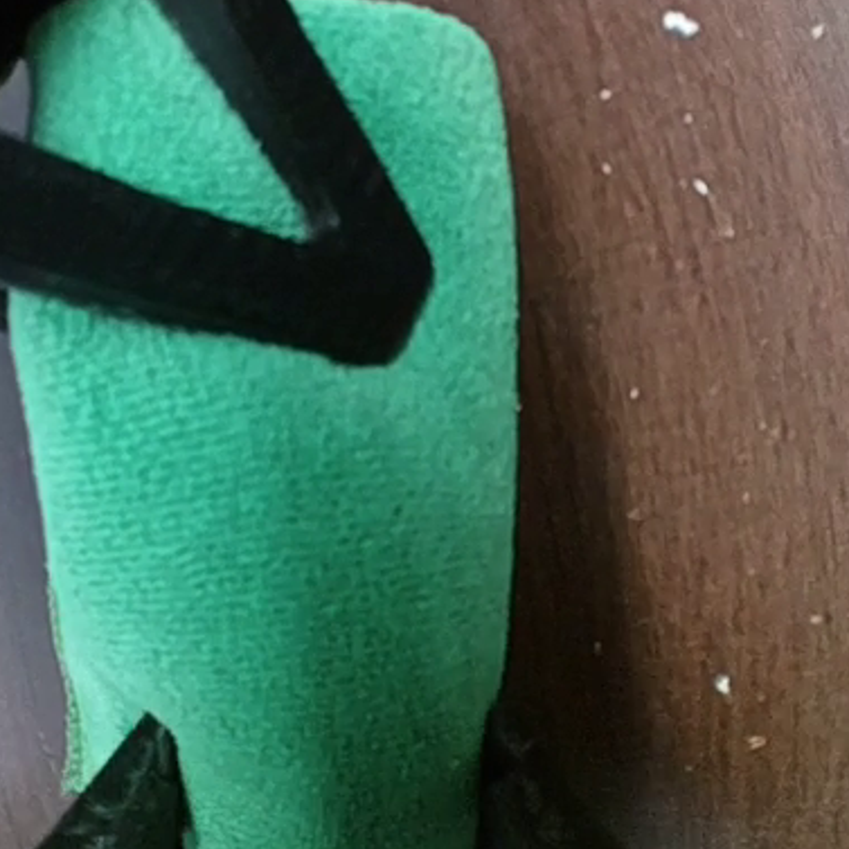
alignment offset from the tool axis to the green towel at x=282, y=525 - 0.2 inches to the left, then 1.6 inches up
